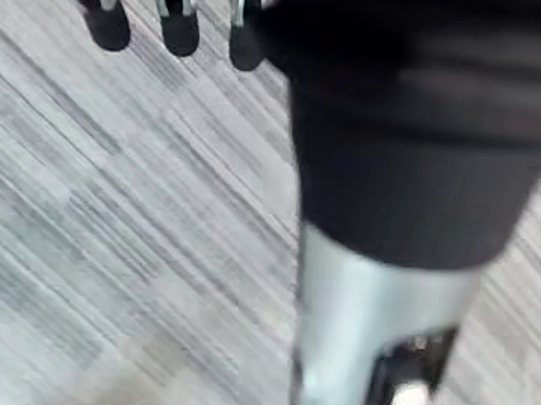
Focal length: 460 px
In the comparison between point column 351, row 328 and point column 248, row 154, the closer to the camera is point column 351, row 328.
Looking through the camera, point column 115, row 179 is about 53.5 centimeters away.
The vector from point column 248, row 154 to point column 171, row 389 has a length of 30.2 centimeters.
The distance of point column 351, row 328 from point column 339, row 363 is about 1.7 centimeters.
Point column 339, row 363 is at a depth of 15.1 centimeters.
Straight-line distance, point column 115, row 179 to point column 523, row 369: 73.3 centimeters.
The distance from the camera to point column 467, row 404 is 76.3 centimeters.
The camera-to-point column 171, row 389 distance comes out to 57.0 centimeters.
